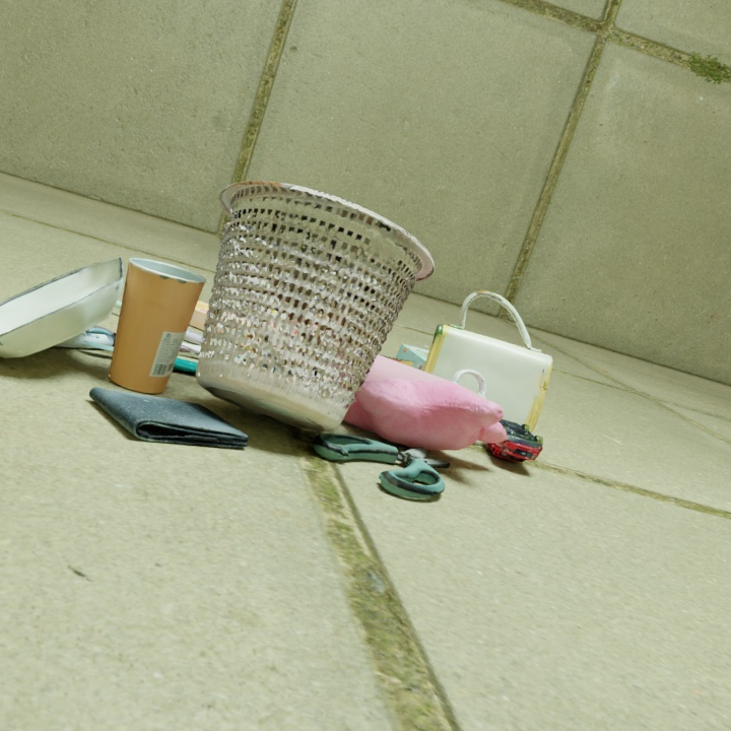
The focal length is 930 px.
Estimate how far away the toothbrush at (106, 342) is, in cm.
112.0
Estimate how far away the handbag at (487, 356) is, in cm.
125.7
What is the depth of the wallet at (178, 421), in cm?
83.9
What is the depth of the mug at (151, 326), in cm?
93.1
